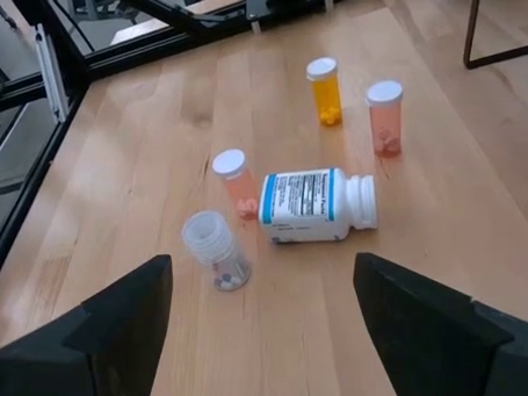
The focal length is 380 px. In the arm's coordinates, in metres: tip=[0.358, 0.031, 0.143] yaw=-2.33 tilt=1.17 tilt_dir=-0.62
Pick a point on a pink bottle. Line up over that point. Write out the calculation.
Pink bottle: at (234, 181)
Spot straight below the gripper: below the picture
Gap right in the picture: about -0.043 m
Gap up in the picture: about 0.157 m
Picture right, in the arm's axes = (cos(yaw), sin(yaw)) = (cos(-2.33), sin(-2.33)) = (-0.688, -0.725)
Picture up, in the arm's axes = (-sin(yaw), cos(yaw)) = (0.725, -0.688)
Move = gap right * picture right + gap up * picture up = -0.043 * (-0.688, -0.725) + 0.157 * (0.725, -0.688) = (0.143, -0.077) m
Goal = tip + move = (0.358, 0.031) + (0.143, -0.077) = (0.501, -0.046) m
Distance to move = sqrt(0.143^2 + (-0.077)^2) = 0.162 m
Lined up to begin with (within 0.02 m)? 0.162 >= 0.02, so no
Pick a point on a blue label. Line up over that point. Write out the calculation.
Blue label: at (317, 204)
Spot straight below the gripper: below the picture
Gap right in the picture: about 0.014 m
Gap up in the picture: about 0.126 m
Picture right, in the arm's axes = (cos(yaw), sin(yaw)) = (cos(-2.33), sin(-2.33)) = (-0.688, -0.725)
Picture up, in the arm's axes = (-sin(yaw), cos(yaw)) = (0.725, -0.688)
Move = gap right * picture right + gap up * picture up = 0.014 * (-0.688, -0.725) + 0.126 * (0.725, -0.688) = (0.082, -0.097) m
Goal = tip + move = (0.358, 0.031) + (0.082, -0.097) = (0.440, -0.066) m
Distance to move = sqrt(0.082^2 + (-0.097)^2) = 0.127 m
Lined up to begin with (within 0.02 m)? 0.127 >= 0.02, so no
